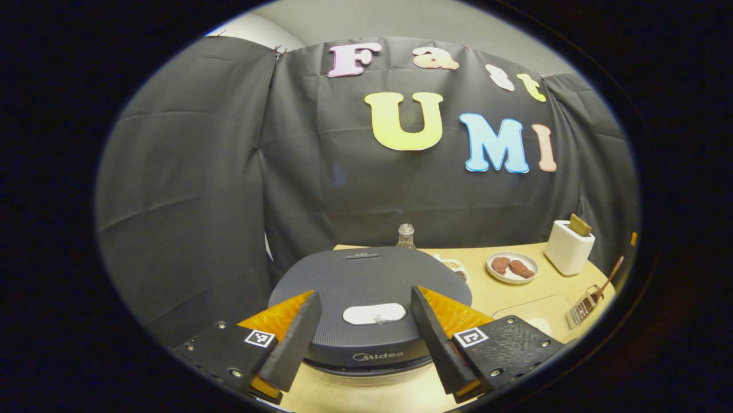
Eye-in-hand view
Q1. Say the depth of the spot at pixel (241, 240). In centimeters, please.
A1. 67 cm

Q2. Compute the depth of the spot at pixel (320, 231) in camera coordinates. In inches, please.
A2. 33 in

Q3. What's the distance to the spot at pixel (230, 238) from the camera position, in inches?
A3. 24 in

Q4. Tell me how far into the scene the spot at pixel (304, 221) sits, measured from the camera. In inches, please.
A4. 33 in

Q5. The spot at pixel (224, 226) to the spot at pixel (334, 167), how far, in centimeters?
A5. 57 cm

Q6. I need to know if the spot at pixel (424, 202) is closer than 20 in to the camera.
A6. no

